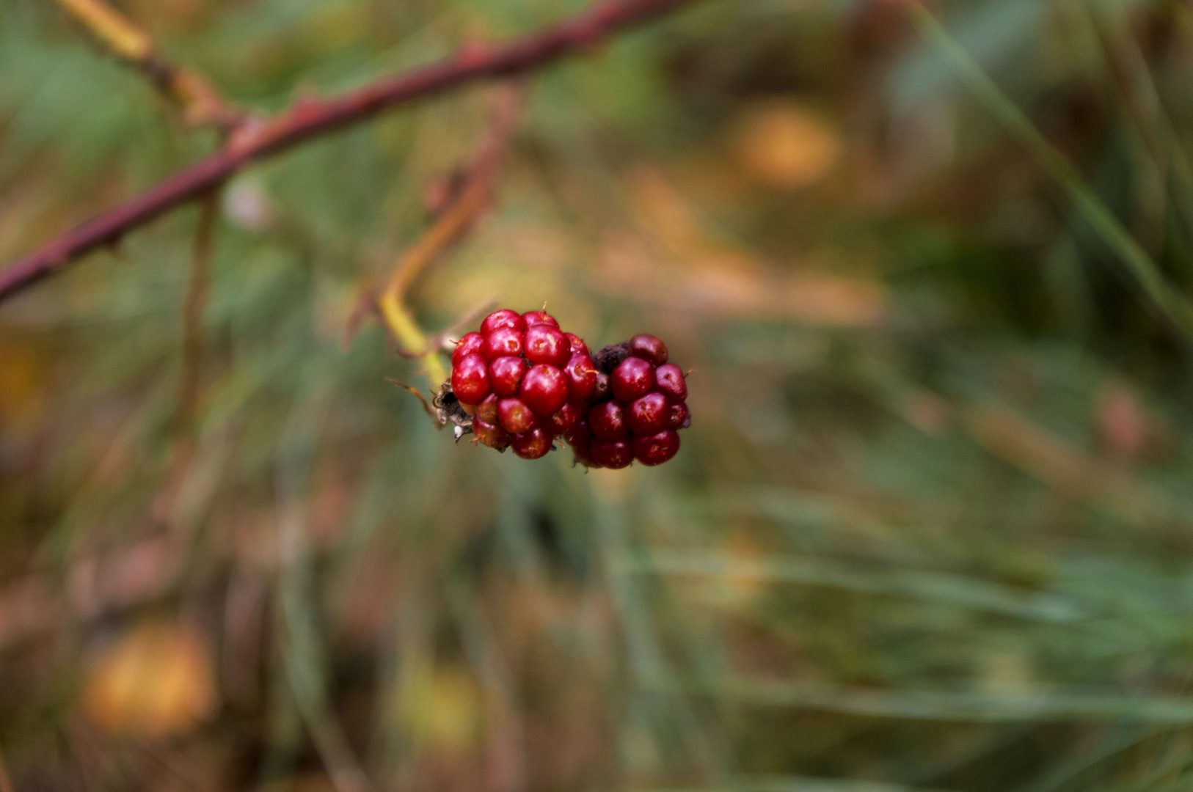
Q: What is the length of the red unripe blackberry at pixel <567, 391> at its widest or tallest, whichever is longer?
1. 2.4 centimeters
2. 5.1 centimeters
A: 1.
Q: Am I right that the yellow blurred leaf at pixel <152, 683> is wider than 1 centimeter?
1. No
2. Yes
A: 2.
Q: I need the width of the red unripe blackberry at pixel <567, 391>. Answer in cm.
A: 1.2 centimeters.
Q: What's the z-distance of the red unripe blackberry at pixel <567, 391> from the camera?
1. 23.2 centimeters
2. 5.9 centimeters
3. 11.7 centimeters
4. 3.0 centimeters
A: 3.
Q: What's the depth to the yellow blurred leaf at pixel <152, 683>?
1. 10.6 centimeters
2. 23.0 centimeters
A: 2.
